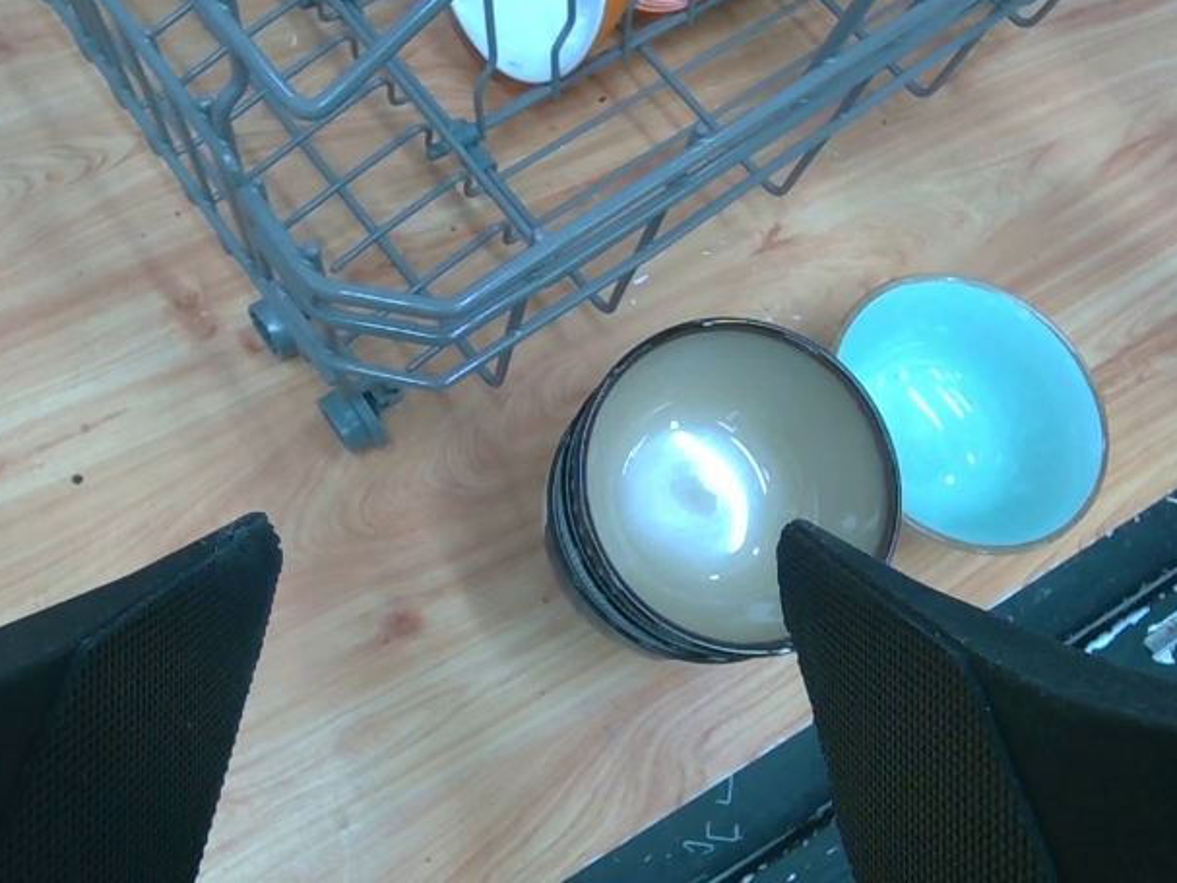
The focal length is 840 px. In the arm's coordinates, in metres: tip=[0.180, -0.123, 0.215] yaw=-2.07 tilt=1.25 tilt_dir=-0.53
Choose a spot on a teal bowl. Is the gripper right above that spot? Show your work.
Teal bowl: at (968, 367)
Going straight down, the gripper lands at: (474, 657)
Error right in the image ≈ 0.212 m
Error up in the image ≈ 0.126 m
Image right, in the arm's axes = (cos(yaw), sin(yaw)) = (cos(-2.07), sin(-2.07)) = (-0.479, -0.878)
Image up, in the arm's axes = (-sin(yaw), cos(yaw)) = (0.878, -0.479)
Move = error right * image right + error up * image up = 0.212 * (-0.479, -0.878) + 0.126 * (0.878, -0.479) = (0.009, -0.246) m
Target = tip + move = (0.180, -0.123) + (0.009, -0.246) = (0.189, -0.369) m
Distance to move = sqrt(0.009^2 + (-0.246)^2) = 0.246 m
Lined up (within 0.02 m)? 0.246 >= 0.02, so no
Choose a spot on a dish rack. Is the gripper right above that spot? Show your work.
Dish rack: at (379, 134)
Going straight down, the gripper lands at: (474, 657)
Error right in the image ≈ -0.059 m
Error up in the image ≈ 0.249 m
Image right, in the arm's axes = (cos(yaw), sin(yaw)) = (cos(-2.07), sin(-2.07)) = (-0.479, -0.878)
Image up, in the arm's axes = (-sin(yaw), cos(yaw)) = (0.878, -0.479)
Move = error right * image right + error up * image up = -0.059 * (-0.479, -0.878) + 0.249 * (0.878, -0.479) = (0.247, -0.067) m
Target = tip + move = (0.180, -0.123) + (0.247, -0.067) = (0.427, -0.190) m
Distance to move = sqrt(0.247^2 + (-0.067)^2) = 0.256 m
Lined up (within 0.02 m)? 0.256 >= 0.02, so no
